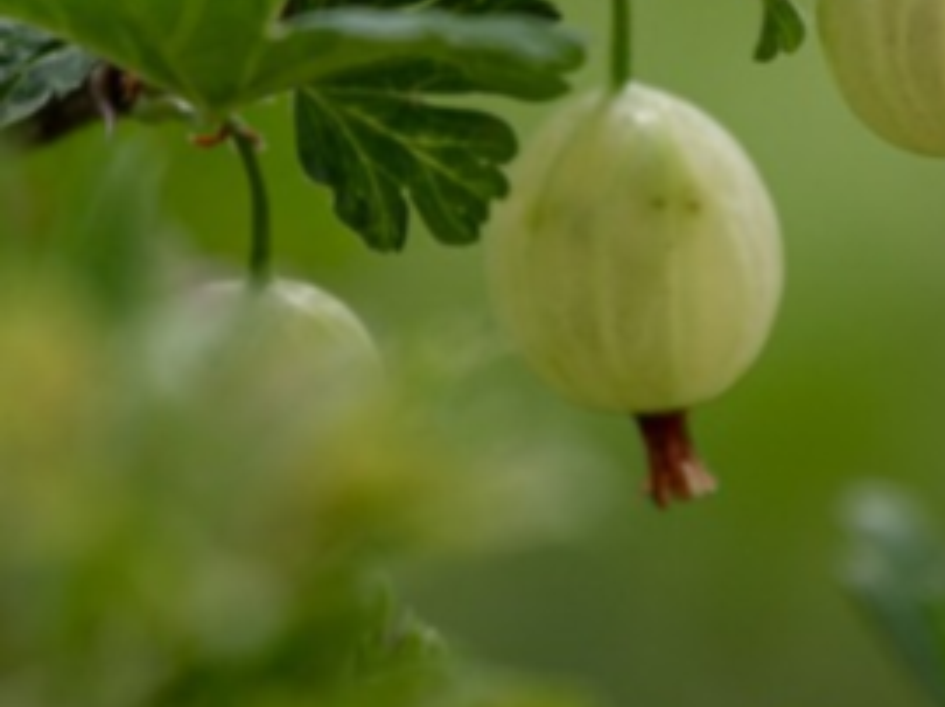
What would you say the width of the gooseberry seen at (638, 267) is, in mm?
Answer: 17 mm.
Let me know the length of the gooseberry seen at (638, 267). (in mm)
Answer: 24 mm.
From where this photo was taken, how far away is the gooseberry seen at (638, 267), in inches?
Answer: 9.2 in.
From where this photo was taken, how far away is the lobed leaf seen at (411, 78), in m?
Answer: 0.225 m.
